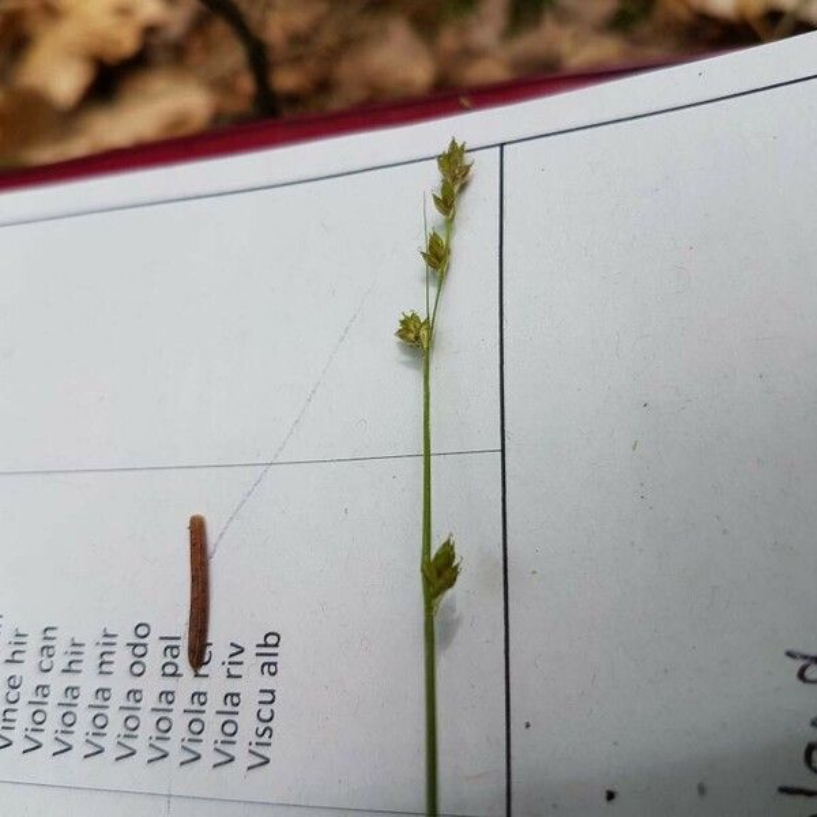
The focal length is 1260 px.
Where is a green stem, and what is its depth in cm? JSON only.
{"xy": [428, 605], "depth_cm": 14.8}
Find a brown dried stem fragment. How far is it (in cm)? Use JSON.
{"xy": [198, 594], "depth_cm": 15.9}
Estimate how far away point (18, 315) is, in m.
0.18
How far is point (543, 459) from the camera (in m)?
0.15
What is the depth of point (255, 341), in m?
0.17
